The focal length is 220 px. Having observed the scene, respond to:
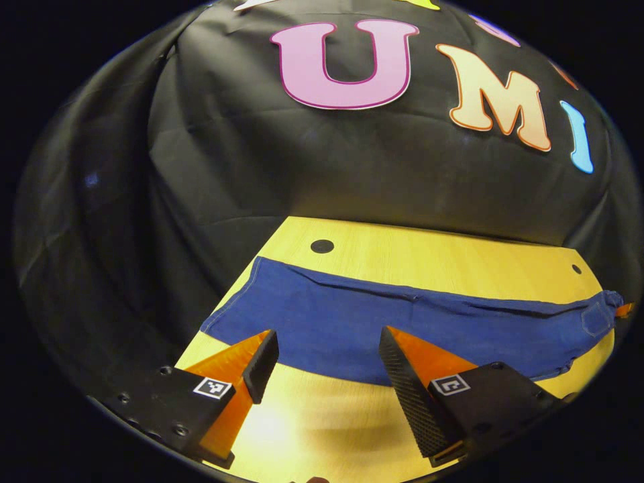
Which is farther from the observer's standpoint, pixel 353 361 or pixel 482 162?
pixel 482 162

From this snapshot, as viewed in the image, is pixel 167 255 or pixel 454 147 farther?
pixel 167 255

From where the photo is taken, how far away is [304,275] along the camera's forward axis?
0.394 meters

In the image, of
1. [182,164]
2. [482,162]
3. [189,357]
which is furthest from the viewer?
[182,164]

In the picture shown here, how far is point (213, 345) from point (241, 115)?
576 mm

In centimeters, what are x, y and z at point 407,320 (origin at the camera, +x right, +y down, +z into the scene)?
(13.2, 13.9, 29.3)

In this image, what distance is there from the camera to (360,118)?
0.387 meters

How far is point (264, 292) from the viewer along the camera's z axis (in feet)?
1.204

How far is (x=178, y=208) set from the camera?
57.2 cm

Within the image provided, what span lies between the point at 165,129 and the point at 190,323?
0.765 metres

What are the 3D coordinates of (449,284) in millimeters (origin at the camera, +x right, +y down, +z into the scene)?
(255, 98, 368)

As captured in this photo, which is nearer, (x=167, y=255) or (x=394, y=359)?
(x=394, y=359)

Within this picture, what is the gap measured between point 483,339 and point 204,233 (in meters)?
0.792

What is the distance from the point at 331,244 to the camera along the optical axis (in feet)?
1.676

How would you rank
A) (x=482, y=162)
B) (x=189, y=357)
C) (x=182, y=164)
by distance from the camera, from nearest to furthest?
(x=189, y=357), (x=482, y=162), (x=182, y=164)

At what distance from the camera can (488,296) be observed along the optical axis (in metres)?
0.320

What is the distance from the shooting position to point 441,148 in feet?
1.230

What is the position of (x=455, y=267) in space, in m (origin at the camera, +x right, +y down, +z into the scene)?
(0.295, 0.066, 0.407)

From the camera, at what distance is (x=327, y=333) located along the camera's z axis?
290 millimetres

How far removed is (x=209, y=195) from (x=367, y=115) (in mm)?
510

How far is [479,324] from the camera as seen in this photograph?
259 mm

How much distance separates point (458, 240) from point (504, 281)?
18.3 cm

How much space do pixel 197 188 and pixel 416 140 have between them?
615 millimetres
